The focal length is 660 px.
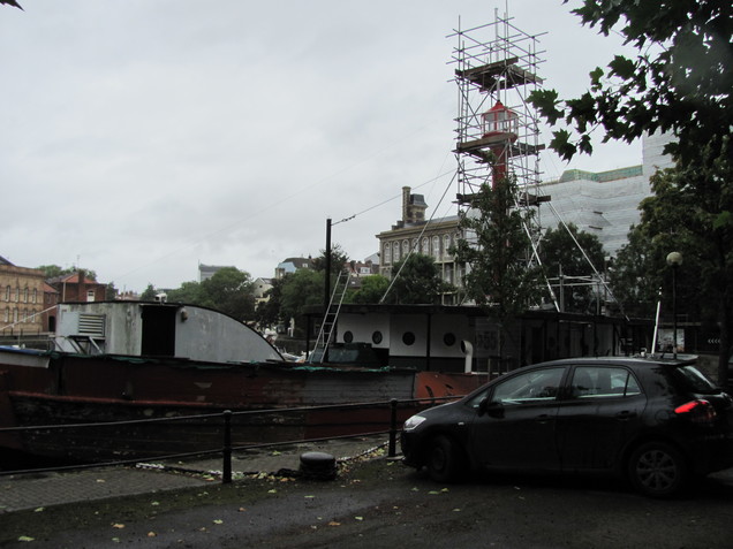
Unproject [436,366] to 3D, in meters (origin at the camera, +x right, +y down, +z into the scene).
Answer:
(2.14, 2.83, 20.20)

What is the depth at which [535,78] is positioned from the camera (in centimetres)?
3256

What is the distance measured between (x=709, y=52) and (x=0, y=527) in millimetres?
8083

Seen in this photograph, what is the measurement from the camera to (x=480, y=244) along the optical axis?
59.4 feet

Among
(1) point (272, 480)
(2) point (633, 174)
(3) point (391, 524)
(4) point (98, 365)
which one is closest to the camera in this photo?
(3) point (391, 524)

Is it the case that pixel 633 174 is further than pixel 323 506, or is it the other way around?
pixel 633 174

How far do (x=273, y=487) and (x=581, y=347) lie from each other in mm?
20225

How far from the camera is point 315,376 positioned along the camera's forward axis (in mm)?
13469

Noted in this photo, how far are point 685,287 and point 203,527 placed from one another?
106 ft

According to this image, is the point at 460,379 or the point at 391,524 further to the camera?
the point at 460,379

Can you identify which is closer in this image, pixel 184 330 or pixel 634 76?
pixel 634 76

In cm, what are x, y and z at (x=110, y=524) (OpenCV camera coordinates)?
(-247, 240, 632)

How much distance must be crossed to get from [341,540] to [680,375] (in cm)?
402

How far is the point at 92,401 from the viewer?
39.7ft

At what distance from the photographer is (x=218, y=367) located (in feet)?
41.8

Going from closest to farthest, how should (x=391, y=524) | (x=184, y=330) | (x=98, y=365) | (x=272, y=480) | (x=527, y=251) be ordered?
(x=391, y=524)
(x=272, y=480)
(x=98, y=365)
(x=184, y=330)
(x=527, y=251)

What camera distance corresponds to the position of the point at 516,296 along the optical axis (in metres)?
17.2

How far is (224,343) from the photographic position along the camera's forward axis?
15.9 metres

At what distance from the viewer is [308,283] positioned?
78125mm

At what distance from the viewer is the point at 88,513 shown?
21.9 ft

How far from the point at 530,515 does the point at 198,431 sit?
24.5 feet

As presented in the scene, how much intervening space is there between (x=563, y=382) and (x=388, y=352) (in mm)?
13164

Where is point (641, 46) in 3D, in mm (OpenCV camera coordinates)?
(2930, -2432, 7004)
